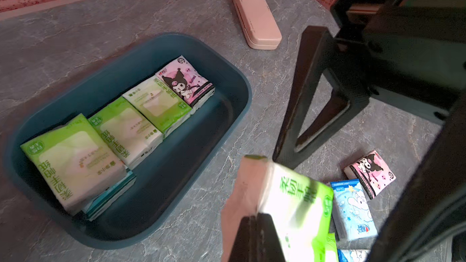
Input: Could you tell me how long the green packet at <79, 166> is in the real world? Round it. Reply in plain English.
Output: The overall length of the green packet at <79, 166> works out to 7 cm.
